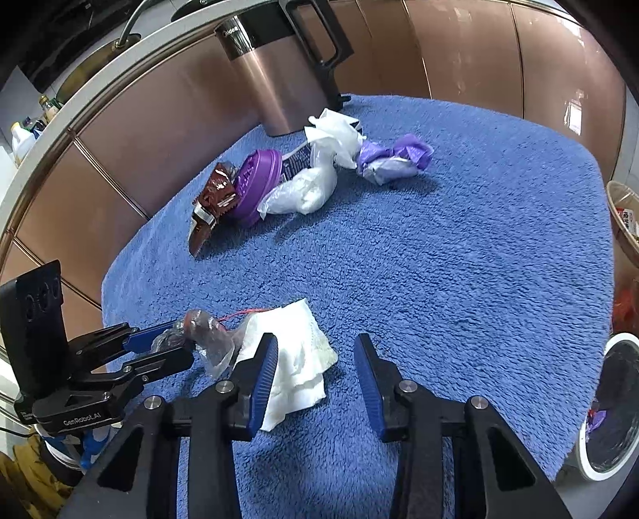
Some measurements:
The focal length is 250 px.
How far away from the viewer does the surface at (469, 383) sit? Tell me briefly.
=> Maybe 9.7 cm.
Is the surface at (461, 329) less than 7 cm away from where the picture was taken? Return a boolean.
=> False
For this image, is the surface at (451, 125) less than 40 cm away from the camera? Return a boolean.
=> True
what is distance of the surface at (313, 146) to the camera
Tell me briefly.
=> Somewhere near 19.2 cm.
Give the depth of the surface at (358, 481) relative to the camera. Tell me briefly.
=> Estimated at 9.0 cm.
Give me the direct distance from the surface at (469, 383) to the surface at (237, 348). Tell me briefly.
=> About 13.6 cm.
